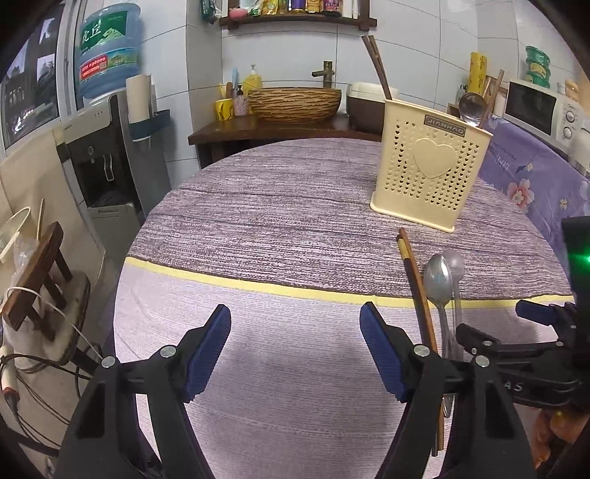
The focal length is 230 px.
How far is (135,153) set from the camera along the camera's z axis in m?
0.607

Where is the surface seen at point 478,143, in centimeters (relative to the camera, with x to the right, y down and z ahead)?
(21.3, -12.1, 17.9)

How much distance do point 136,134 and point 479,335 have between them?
0.903 metres

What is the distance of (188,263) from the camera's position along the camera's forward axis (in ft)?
0.741

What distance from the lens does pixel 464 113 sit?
0.649ft

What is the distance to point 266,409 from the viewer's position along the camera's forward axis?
12.4 centimetres

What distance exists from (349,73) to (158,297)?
1246 millimetres

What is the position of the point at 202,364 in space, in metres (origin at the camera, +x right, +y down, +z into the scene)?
(-0.036, 0.045, 0.074)

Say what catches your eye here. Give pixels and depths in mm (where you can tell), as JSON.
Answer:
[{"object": "cream plastic holder", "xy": [429, 170], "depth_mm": 231}, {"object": "round table", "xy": [280, 206], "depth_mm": 309}, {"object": "spoon", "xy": [471, 107]}]

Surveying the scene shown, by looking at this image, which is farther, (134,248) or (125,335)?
(134,248)

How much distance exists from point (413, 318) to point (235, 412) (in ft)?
0.541

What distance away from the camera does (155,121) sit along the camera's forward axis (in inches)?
22.51

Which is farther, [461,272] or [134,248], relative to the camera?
[134,248]

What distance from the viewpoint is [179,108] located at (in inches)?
26.89

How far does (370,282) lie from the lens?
0.210 metres

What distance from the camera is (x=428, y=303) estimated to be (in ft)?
0.616

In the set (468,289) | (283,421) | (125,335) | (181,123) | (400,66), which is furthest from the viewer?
(400,66)

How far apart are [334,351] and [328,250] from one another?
11.4 cm
